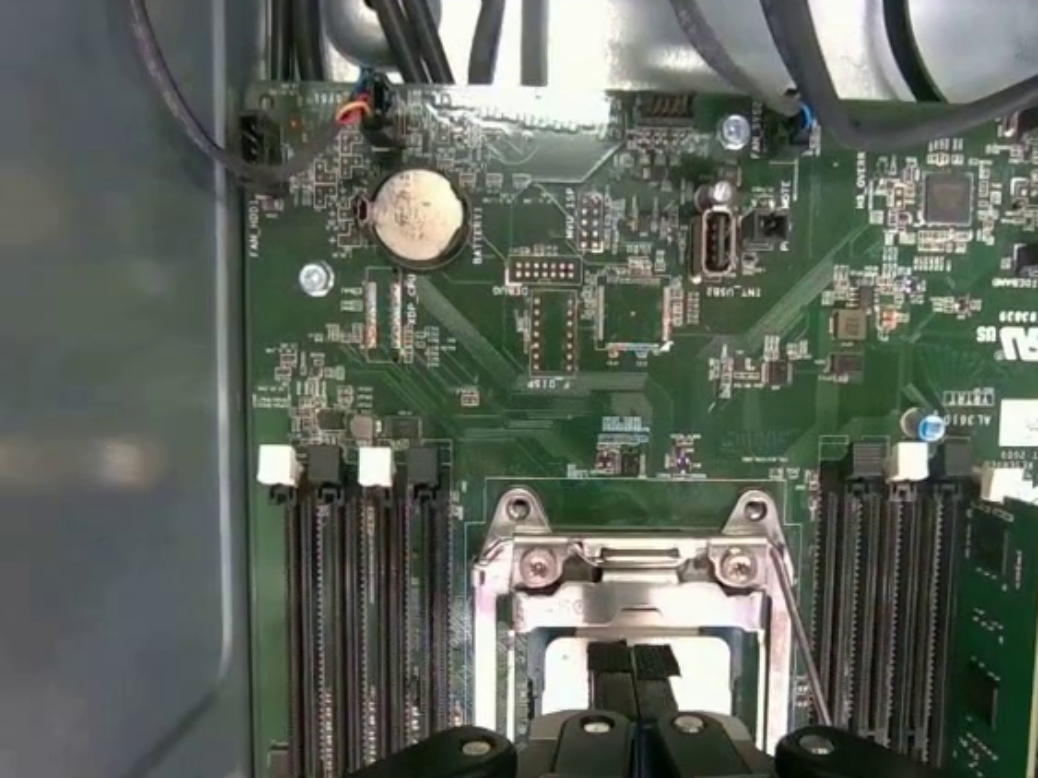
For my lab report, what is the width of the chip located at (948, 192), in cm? Roughly 1 cm.
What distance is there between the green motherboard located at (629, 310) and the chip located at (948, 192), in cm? It's about 8 cm.
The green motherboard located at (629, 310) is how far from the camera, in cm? About 17 cm.
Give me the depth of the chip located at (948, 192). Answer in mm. The camera is 173 mm from the chip located at (948, 192).
